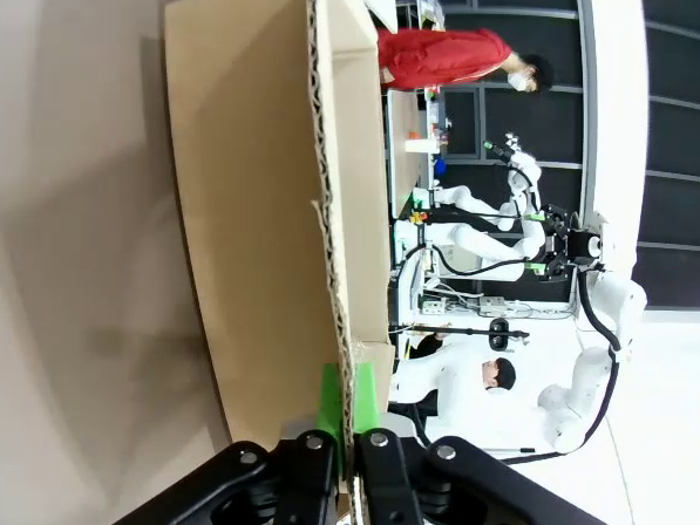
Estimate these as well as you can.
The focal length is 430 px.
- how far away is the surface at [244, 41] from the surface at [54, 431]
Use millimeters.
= 221
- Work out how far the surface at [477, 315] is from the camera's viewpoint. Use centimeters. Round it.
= 523
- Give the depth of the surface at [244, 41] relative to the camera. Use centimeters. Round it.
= 20
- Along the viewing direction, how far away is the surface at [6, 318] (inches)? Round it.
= 5
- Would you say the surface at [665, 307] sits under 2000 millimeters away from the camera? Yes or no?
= No.
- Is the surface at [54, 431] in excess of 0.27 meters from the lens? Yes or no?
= No.
